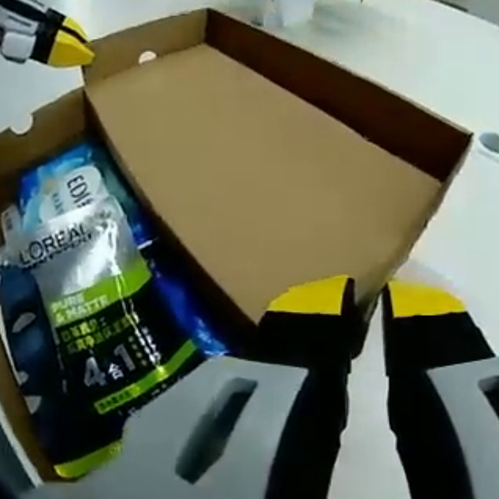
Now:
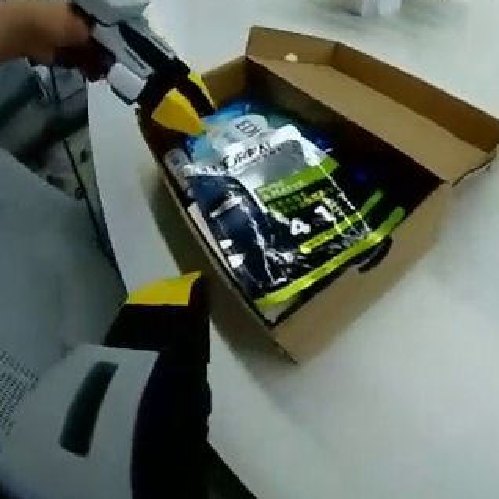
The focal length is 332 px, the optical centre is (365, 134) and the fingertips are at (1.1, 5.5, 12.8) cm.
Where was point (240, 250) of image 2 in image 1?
[36, 391]
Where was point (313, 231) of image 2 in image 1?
[110, 384]
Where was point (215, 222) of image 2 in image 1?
[14, 341]
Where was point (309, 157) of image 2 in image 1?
[117, 259]
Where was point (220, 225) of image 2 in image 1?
[17, 348]
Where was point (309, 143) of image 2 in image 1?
[125, 231]
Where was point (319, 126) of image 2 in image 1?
[140, 203]
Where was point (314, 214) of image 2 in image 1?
[113, 356]
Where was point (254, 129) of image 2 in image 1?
[83, 192]
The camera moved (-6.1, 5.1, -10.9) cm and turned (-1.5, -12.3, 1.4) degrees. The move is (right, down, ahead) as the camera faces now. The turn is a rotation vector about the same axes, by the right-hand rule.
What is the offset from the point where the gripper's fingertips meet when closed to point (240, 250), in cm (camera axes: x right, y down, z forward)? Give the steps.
In image 1: (36, 391)
Lens distortion: too large to triangulate
Estimated depth ≈ 20.1 cm
Right of the camera ≈ -8.3 cm
Down from the camera ≈ 7.8 cm
From the fingertips = (right, down, depth) − fingertips = (-8.3, 7.8, 20.1) − (1.1, 5.5, 12.8) = (-9.4, 2.3, 7.3) cm
If I closed now, would that point be between the fingertips? no
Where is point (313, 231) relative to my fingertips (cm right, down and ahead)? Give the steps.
In image 1: (110, 384)
Lens distortion: too large to triangulate
Estimated depth ≈ 22.0 cm
Right of the camera ≈ -3.6 cm
Down from the camera ≈ 6.7 cm
From the fingertips = (right, down, depth) − fingertips = (-3.6, 6.7, 22.0) − (1.1, 5.5, 12.8) = (-4.7, 1.2, 9.2) cm
If I closed now, would that point be between the fingertips? no
